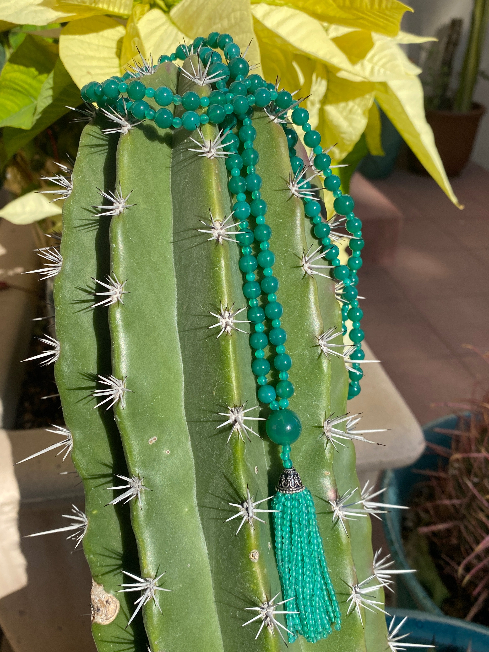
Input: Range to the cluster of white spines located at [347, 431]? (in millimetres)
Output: 412mm.
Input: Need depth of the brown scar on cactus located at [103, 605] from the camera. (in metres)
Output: 0.38m.
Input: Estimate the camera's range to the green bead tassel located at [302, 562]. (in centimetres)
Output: 37cm.
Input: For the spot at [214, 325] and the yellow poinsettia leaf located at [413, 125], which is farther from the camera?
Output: The yellow poinsettia leaf located at [413, 125].
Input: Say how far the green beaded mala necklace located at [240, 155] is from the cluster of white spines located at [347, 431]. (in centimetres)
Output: 15cm.
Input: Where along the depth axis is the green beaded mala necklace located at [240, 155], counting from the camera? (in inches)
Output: 14in.
